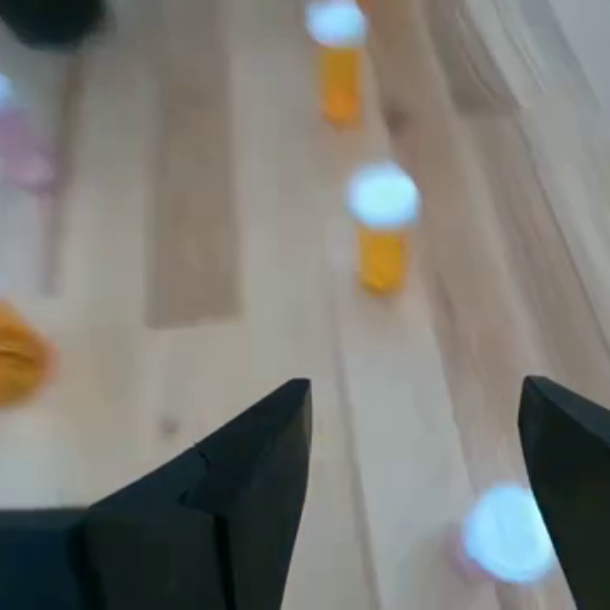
Input: is the white round cap at (383, 194) thinner than 43 millimeters across
True or false?
Output: true
